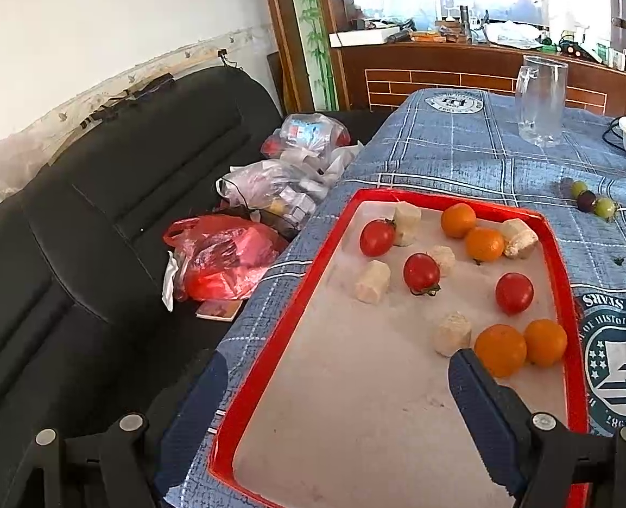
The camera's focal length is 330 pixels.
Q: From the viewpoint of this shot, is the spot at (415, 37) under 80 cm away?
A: no
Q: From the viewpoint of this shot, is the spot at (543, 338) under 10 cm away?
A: no
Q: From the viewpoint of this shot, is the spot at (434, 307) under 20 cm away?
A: no
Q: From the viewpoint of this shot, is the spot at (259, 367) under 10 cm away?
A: no
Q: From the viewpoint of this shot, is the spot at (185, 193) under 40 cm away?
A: no
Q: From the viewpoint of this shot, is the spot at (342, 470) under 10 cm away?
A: no
